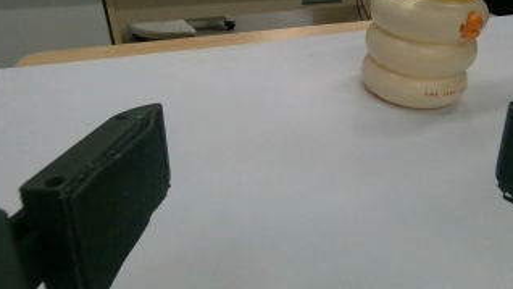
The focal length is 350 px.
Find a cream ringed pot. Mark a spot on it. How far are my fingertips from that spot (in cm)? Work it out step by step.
Where the fingertips would meet: at (323, 118), depth ≈ 11.4 cm
Cream ringed pot: at (418, 58), depth ≈ 29.9 cm
Ahead = object depth - fingertip depth = 29.9 - 11.4 = 18.5 cm
Right of the fingertips ≈ 9.7 cm
Down from the fingertips ≈ -3.9 cm
Total distance = √(ahead² + right² + down²) = √(18.5² + 9.7² + (-3.9)²) = 21.2 cm
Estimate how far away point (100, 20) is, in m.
1.266
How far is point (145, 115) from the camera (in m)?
0.081
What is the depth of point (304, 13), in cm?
163.9
